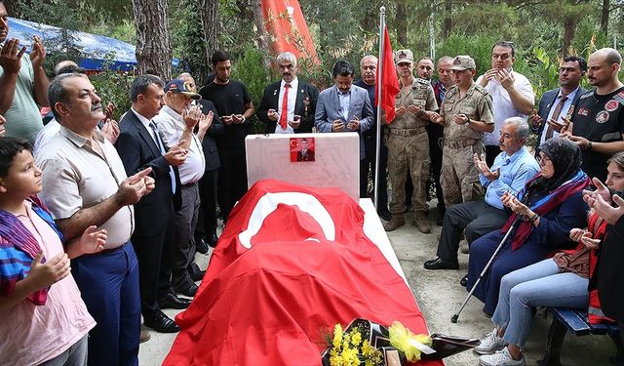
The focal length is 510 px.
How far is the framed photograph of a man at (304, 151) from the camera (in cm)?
484.4
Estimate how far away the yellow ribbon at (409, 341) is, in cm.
245.7
